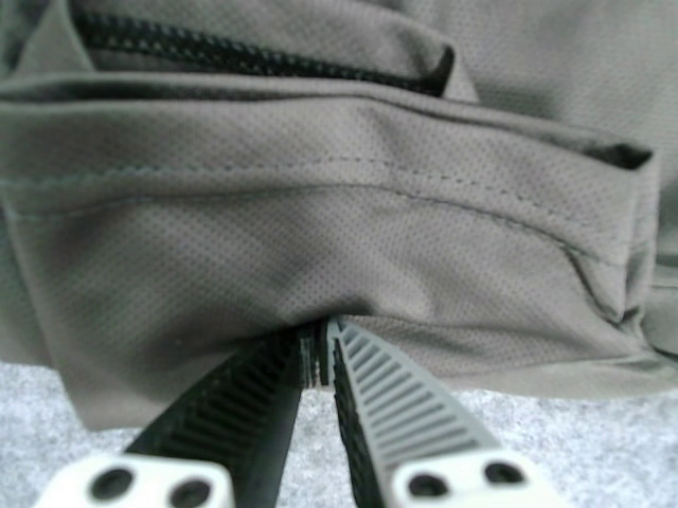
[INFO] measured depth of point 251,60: 0.11 meters.
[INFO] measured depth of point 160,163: 0.10 meters.
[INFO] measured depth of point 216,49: 0.11 meters.
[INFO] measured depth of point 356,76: 0.11 meters.
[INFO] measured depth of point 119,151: 0.10 meters.
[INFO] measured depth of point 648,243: 0.12 meters.
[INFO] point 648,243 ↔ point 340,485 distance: 0.11 meters.
